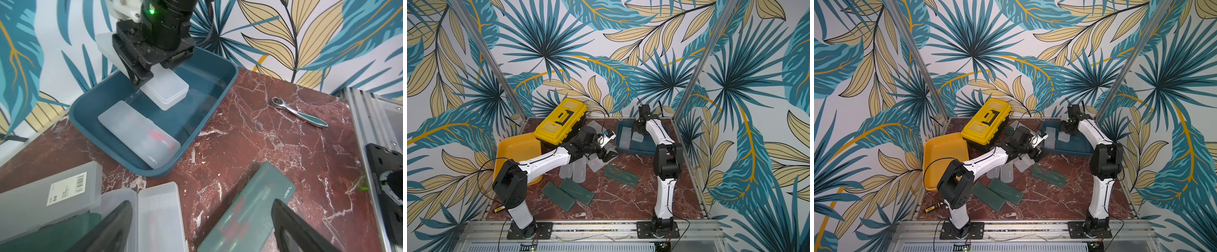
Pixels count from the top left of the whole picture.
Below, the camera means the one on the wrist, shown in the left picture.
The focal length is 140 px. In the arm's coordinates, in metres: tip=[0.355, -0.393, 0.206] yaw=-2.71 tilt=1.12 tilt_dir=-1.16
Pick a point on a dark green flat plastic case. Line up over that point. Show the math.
Dark green flat plastic case: pixel (246, 218)
Where the gripper would land: (195, 226)
Offset right in the image ≈ 0.084 m
Offset up in the image ≈ 0.010 m
Image right, in the arm's axes = (cos(yaw), sin(yaw)) = (cos(-2.71), sin(-2.71)) = (-0.908, -0.418)
Image up, in the arm's axes = (-sin(yaw), cos(yaw)) = (0.418, -0.908)
Move = offset right × image right + offset up × image up = 0.084 × (-0.908, -0.418) + 0.010 × (0.418, -0.908) = (-0.072, -0.044) m
Goal = tip + move = (0.355, -0.393) + (-0.072, -0.044) = (0.283, -0.437) m
Distance to move = √((-0.072)² + (-0.044)²) = 0.084 m
Already lined up (within 0.02 m)? 0.084 ≥ 0.02, so no
